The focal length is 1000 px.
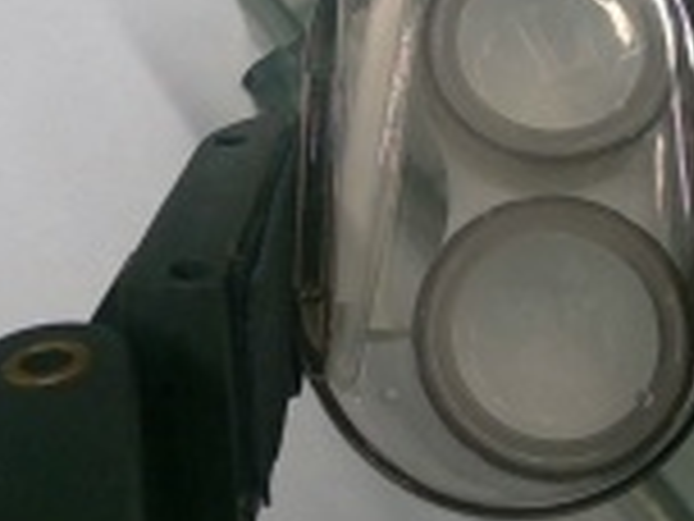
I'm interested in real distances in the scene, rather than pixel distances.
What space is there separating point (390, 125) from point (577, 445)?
0.100 feet

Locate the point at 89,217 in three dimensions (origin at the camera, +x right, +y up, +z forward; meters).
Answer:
(-0.047, 0.008, 0.188)

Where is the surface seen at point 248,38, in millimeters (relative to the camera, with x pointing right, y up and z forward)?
(-19, 44, 197)

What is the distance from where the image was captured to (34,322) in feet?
0.596

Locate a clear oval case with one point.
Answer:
(513, 189)

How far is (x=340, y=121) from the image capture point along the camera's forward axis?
0.085 m

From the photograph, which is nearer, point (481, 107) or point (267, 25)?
point (481, 107)

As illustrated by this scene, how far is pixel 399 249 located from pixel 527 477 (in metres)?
0.021

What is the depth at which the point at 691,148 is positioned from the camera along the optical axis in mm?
85

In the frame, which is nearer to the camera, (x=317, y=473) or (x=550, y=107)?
(x=550, y=107)

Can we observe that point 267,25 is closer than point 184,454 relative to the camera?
No

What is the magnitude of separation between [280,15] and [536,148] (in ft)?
0.262

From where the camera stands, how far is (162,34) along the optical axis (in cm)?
19.9

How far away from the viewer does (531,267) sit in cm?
8.1

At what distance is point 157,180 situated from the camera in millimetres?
189

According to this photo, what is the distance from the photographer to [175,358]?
0.237 ft

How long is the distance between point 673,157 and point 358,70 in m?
0.028

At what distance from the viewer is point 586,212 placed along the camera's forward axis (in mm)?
81
